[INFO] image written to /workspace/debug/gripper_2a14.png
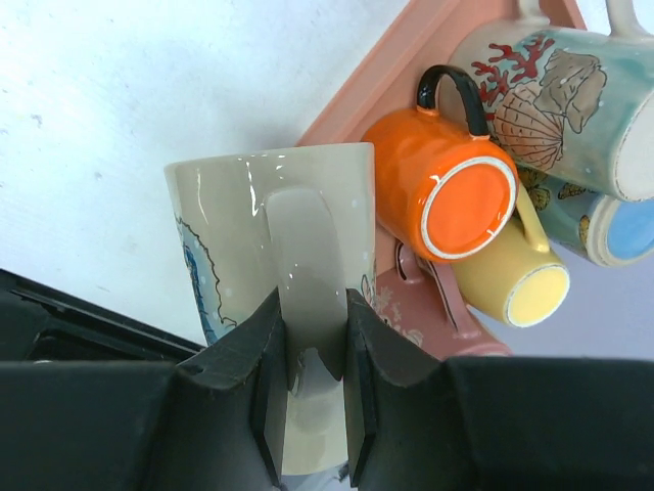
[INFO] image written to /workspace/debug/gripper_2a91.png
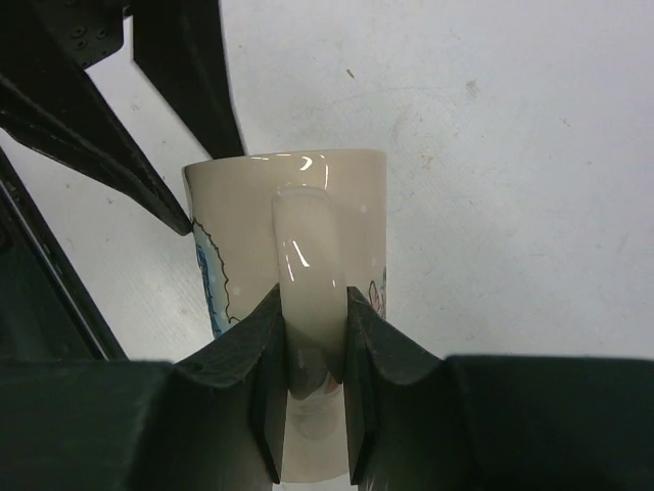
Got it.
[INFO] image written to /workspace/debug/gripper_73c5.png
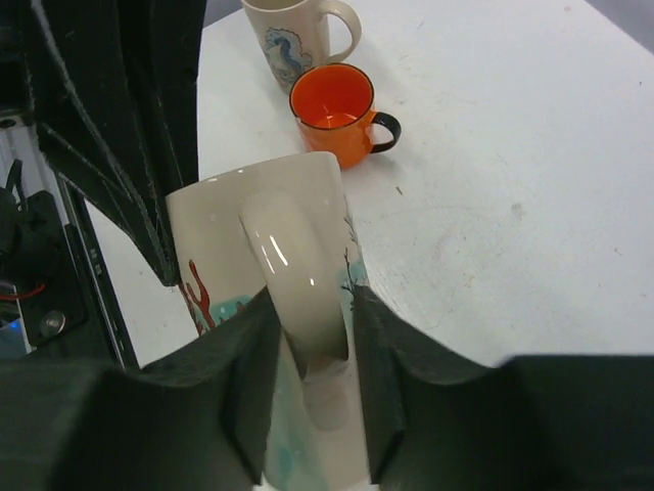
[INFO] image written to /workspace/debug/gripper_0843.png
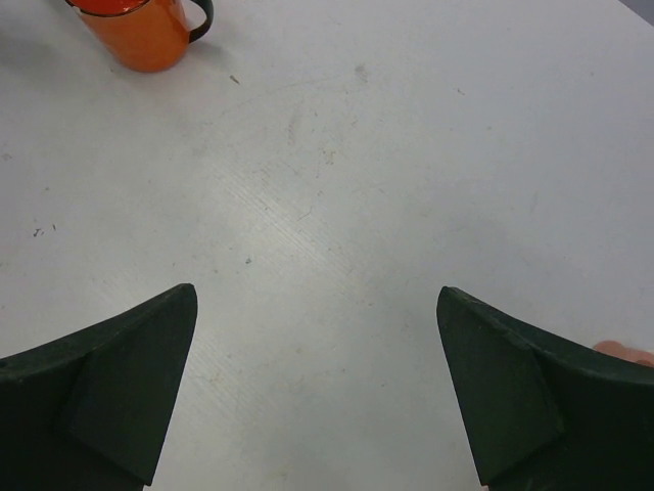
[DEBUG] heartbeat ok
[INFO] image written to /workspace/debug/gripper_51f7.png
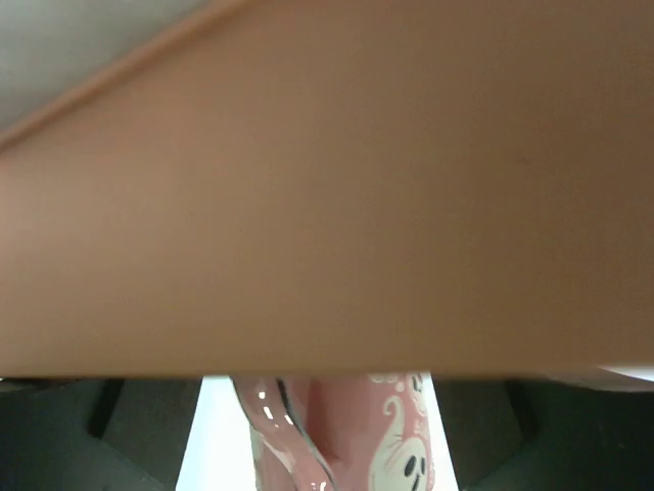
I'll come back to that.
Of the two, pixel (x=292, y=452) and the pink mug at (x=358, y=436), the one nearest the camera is pixel (x=292, y=452).
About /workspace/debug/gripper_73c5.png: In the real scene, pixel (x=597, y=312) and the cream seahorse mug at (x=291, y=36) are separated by 16.4 inches, point to point.
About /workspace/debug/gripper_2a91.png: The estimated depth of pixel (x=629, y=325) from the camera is 14.7 inches.
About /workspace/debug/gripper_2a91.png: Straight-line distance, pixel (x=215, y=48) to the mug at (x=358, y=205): 3.0 inches.
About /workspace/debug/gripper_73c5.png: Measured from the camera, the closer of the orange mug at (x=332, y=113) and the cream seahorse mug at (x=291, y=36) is the cream seahorse mug.
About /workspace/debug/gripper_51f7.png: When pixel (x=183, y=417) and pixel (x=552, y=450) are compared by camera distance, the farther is pixel (x=183, y=417).
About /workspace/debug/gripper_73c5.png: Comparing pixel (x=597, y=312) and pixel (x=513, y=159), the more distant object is pixel (x=513, y=159).
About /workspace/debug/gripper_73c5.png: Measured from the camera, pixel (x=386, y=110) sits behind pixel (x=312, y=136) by 3.2 inches.
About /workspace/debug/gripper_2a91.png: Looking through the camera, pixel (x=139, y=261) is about 15.4 inches away.
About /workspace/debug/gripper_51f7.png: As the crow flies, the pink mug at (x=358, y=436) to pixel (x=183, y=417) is 3.0 inches.
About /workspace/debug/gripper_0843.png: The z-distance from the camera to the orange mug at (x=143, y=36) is 13.6 inches.
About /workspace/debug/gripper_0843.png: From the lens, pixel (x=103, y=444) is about 3.4 inches away.
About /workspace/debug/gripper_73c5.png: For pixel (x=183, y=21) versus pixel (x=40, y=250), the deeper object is pixel (x=40, y=250).
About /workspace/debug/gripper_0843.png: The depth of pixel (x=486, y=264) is 14.9 inches.
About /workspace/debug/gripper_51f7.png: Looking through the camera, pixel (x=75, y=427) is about 2.5 inches away.
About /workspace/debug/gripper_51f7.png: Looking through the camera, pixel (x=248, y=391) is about 4.9 inches away.
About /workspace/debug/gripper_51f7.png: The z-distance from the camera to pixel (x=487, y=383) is 3.3 inches.
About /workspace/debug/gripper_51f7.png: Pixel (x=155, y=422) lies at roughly 3.5 inches from the camera.
